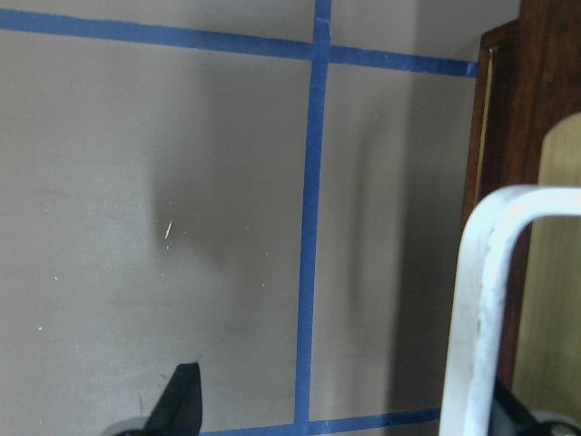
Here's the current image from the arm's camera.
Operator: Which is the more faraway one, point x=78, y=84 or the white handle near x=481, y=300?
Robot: point x=78, y=84
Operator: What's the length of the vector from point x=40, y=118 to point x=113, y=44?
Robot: 55 mm
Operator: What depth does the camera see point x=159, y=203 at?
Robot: 249 mm
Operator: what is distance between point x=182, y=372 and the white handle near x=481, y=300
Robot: 94 mm
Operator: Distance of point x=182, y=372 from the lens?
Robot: 130 mm
